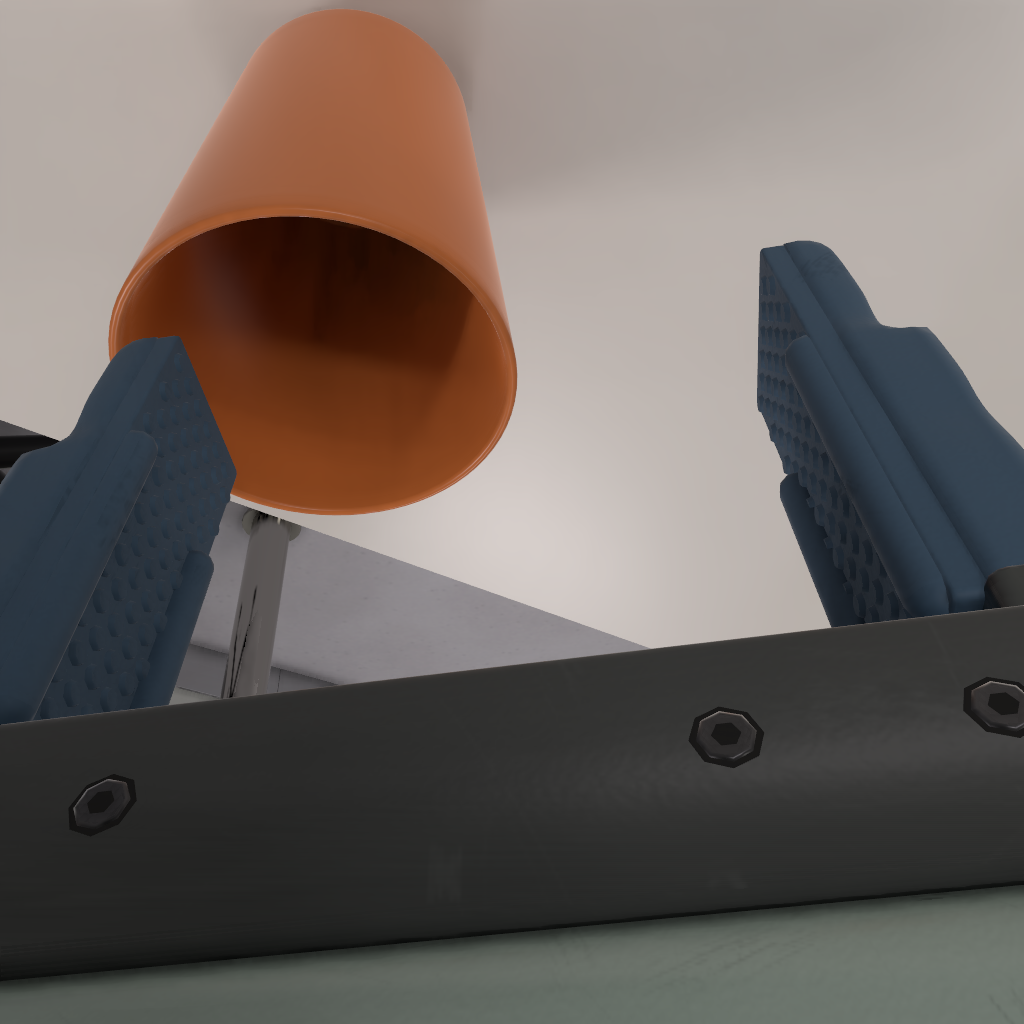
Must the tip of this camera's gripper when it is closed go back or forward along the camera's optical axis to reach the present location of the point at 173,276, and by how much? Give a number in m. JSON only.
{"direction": "forward", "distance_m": 0.039}

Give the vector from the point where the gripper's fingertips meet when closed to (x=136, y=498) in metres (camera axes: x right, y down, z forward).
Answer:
(-0.043, 0.022, -0.032)

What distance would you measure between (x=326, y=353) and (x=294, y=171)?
75mm

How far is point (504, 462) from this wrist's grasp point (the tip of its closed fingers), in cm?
18.3

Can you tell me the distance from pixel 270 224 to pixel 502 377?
0.10 metres

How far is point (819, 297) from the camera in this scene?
0.407 ft

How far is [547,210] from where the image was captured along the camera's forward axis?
259 mm

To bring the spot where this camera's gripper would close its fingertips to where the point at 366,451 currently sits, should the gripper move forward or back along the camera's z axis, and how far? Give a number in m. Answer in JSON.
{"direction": "forward", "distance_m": 0.057}

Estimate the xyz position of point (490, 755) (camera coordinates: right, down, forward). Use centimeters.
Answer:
(-0.1, 1.7, 6.3)

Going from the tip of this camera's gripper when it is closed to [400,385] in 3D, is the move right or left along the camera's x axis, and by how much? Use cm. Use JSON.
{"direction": "left", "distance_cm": 2.1}

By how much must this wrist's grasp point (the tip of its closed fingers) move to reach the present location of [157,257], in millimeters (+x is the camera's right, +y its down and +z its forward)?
(-52, -18, -1)

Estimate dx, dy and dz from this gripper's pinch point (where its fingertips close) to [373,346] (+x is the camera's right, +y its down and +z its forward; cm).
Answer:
(-2.8, -1.7, 7.6)

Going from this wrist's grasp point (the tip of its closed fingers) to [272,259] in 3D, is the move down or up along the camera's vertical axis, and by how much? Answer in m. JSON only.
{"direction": "up", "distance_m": 0.040}

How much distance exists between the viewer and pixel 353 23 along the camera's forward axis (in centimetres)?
20.9

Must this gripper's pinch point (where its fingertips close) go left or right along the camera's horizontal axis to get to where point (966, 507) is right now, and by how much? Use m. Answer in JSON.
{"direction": "right", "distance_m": 0.049}

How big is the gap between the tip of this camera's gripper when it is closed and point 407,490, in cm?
5.3

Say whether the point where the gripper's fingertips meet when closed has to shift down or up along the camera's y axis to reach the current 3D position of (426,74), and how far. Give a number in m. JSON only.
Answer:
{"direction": "up", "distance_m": 0.074}

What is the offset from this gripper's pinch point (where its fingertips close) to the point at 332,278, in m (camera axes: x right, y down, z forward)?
(-0.041, -0.037, 0.090)

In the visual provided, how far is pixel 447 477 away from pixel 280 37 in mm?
108

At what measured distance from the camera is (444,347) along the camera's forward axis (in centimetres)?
21.6
